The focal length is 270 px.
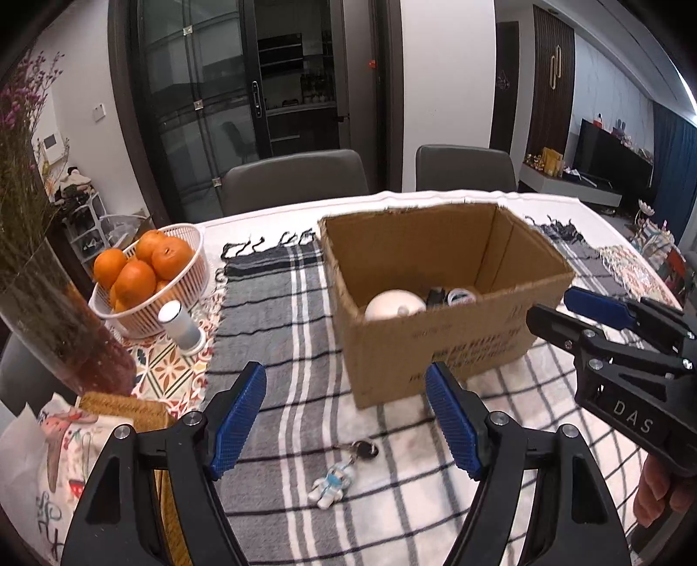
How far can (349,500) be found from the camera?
202 millimetres

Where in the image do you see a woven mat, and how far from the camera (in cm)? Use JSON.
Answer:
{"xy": [130, 414], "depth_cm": 17.0}

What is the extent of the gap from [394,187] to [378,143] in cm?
31.4

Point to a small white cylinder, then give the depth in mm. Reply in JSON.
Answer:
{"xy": [181, 325], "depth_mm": 300}

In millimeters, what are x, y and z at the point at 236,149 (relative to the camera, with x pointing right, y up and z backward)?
(-614, 826, -1262)

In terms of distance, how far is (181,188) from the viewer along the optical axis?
1339mm

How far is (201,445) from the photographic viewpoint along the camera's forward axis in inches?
2.53

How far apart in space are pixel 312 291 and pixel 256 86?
1.298 metres

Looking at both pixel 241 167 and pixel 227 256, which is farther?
pixel 241 167

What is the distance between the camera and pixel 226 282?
1.421ft

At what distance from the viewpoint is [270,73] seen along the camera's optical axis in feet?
7.769

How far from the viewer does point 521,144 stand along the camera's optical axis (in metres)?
2.051

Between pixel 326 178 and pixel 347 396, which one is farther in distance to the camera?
pixel 326 178

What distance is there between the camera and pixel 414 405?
0.270 meters

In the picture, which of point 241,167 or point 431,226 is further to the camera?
point 241,167

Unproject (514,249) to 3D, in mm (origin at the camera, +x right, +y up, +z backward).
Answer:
(209, 58, -281)

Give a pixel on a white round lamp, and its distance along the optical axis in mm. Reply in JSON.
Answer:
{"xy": [394, 304], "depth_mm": 281}

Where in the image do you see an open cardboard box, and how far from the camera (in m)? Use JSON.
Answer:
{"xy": [440, 348], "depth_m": 0.206}

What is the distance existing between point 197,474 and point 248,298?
1.214ft

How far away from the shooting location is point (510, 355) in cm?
26.7

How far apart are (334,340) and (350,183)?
1.466 ft
